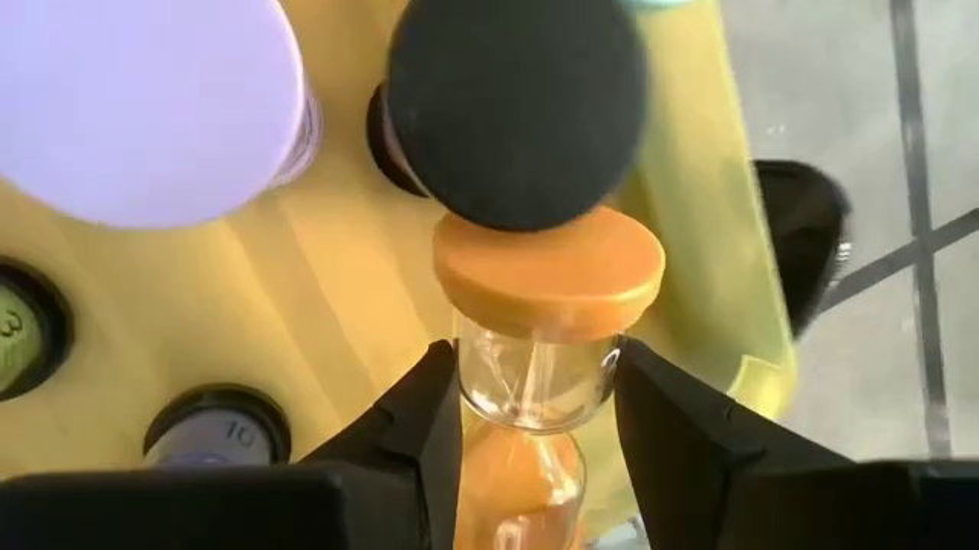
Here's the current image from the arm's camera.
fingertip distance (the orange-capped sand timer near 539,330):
3 cm
